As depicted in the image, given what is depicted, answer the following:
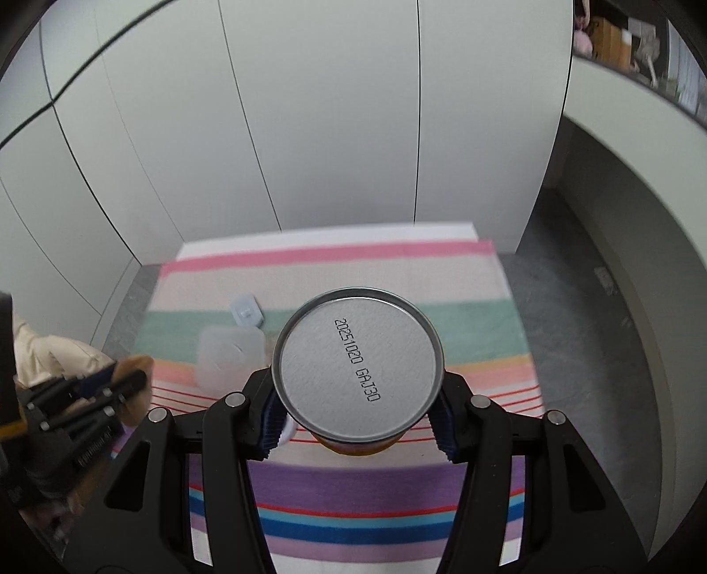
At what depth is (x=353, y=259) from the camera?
15.43 inches

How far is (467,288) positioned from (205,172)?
0.821 m

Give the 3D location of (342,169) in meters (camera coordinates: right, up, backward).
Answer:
(-0.035, 0.314, -0.736)

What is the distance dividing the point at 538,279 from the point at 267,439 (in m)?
1.068

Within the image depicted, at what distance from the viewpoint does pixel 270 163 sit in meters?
0.721

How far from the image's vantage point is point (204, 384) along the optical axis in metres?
0.282

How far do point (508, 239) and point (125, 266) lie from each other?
1.726 m

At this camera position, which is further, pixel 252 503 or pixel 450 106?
pixel 450 106

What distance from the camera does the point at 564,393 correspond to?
589 mm

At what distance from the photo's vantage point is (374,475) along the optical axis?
0.701 feet

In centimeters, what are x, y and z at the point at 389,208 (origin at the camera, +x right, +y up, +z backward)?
(11.2, 22.5, -83.7)

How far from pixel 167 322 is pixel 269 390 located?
1.214ft

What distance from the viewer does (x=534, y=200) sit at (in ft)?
2.458

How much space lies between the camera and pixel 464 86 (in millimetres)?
512

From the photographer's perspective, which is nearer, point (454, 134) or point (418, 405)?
point (418, 405)

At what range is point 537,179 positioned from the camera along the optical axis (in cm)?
68.7

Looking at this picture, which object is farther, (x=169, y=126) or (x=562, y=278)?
(x=562, y=278)

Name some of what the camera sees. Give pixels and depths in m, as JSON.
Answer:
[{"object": "translucent plastic container", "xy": [230, 358], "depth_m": 0.303}]
